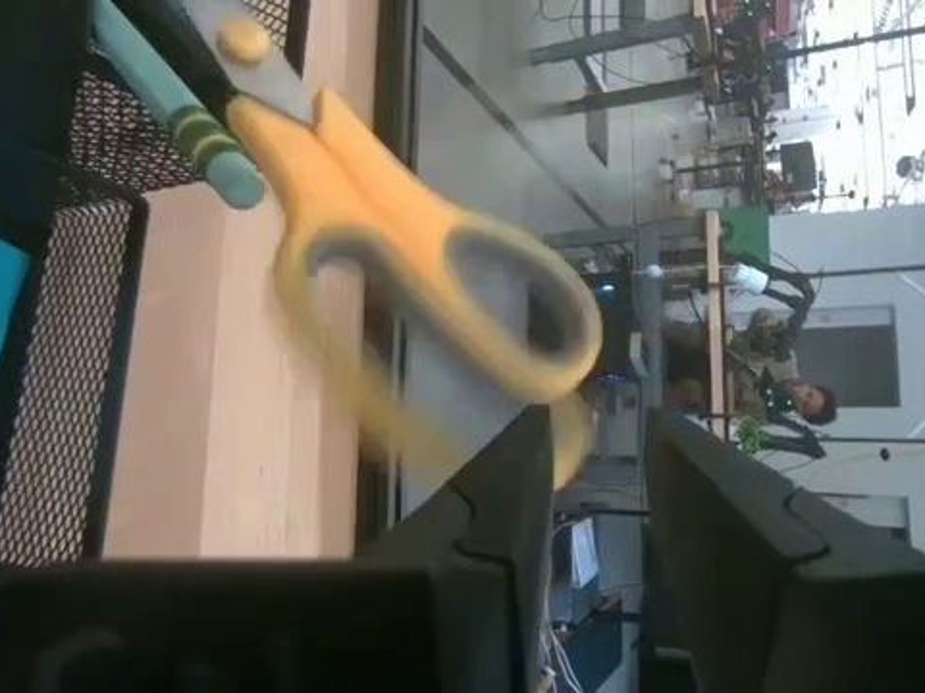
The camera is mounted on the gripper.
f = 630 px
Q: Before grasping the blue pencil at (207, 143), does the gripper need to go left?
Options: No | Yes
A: Yes
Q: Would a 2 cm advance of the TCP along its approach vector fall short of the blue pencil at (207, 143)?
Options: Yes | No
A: Yes
